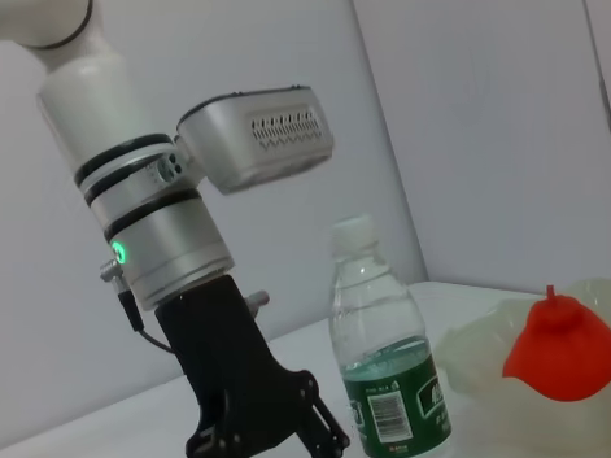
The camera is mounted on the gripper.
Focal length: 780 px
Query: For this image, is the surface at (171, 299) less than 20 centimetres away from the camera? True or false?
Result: False
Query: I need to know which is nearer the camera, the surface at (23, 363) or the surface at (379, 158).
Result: The surface at (23, 363) is in front.
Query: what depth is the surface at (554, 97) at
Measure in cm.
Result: Close to 72.5 centimetres.
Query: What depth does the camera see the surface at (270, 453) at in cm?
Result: About 62.5 centimetres from the camera.
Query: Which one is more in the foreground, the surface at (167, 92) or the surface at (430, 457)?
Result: That's the surface at (430, 457).
